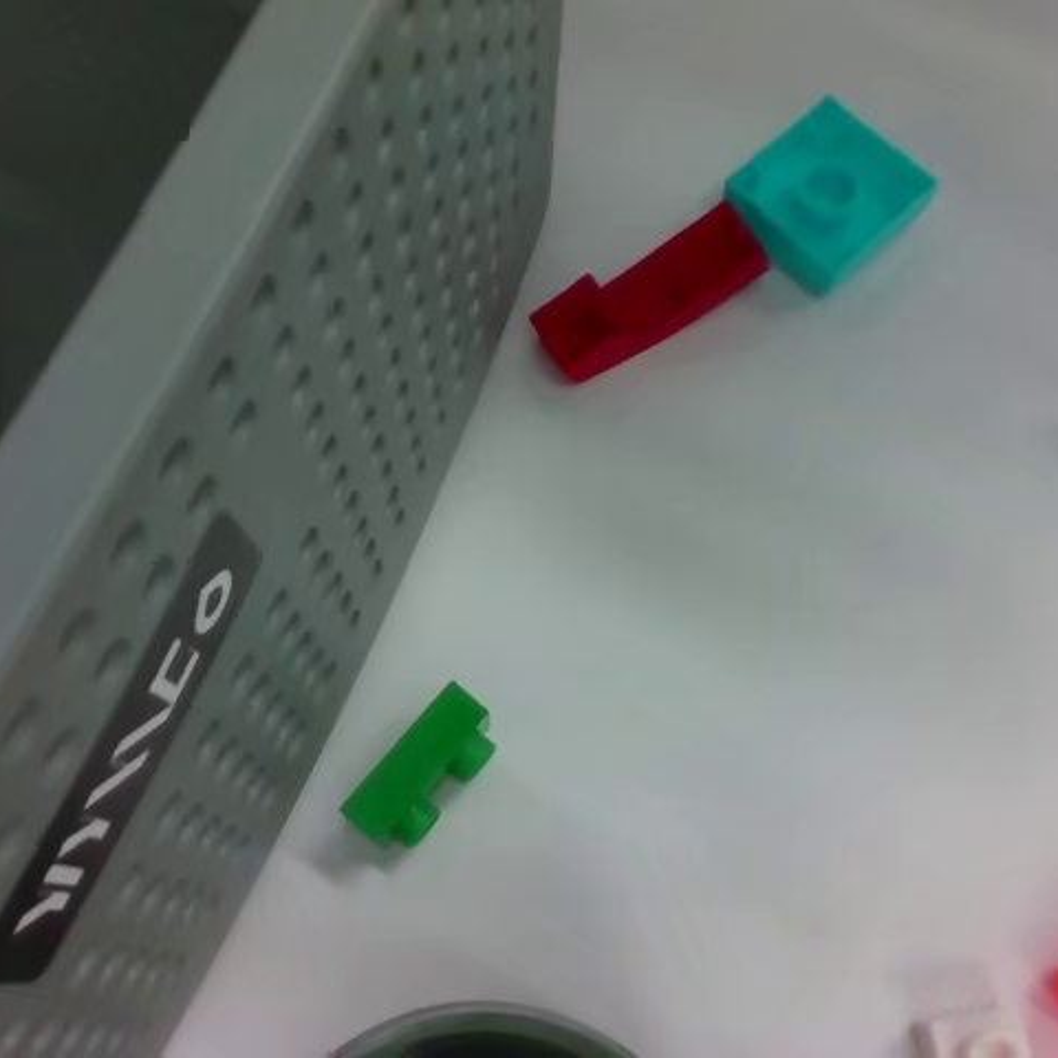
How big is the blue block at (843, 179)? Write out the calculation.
True size ≈ 3.4 cm
Edge pixels: (766, 247), (887, 141)
Apparent size = √((887 − 766)² + (247 − 141)²) = 161 px
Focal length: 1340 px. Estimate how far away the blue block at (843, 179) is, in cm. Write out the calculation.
Distance = focal length × true size / apparent size = 1340 × 3.4 / 161 = 28.3 cm
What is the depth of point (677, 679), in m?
0.262
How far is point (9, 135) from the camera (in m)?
0.306
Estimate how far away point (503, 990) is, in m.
0.244
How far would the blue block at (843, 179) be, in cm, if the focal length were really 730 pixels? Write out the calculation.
Distance = focal length × true size / apparent size = 730 × 3.4 / 161 = 15.4 cm
